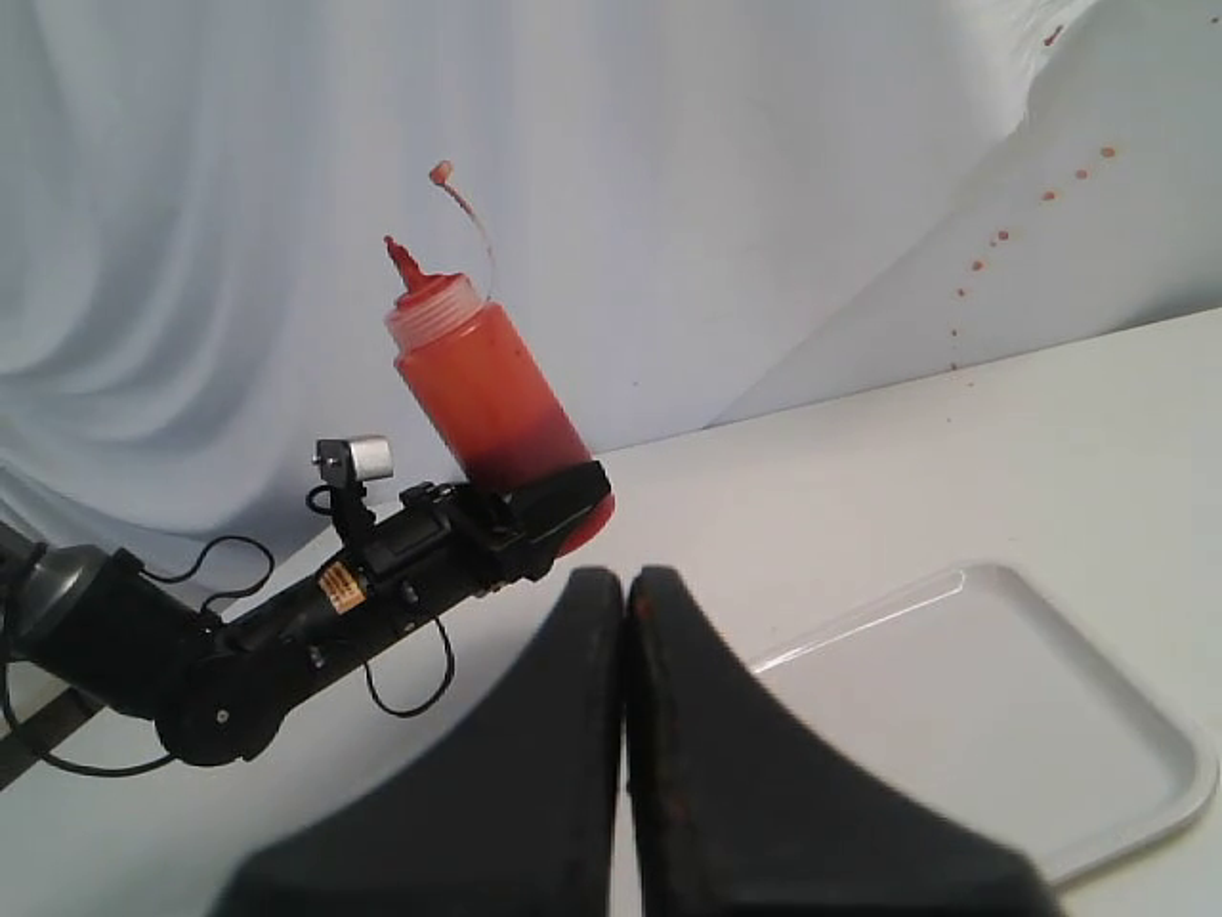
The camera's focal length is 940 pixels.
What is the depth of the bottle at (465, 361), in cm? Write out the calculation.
True size ≈ 5.8 cm
Edges: (414, 393), (515, 332)
Size in pixels = √((515 − 414)² + (393 − 332)²) = 118 px
Distance from the camera = focal length × true size ÷ size in pixels = 940 × 5.8 ÷ 118 = 46.2 cm
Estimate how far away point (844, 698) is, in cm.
46.7
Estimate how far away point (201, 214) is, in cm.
103.5
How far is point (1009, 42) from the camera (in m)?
0.57
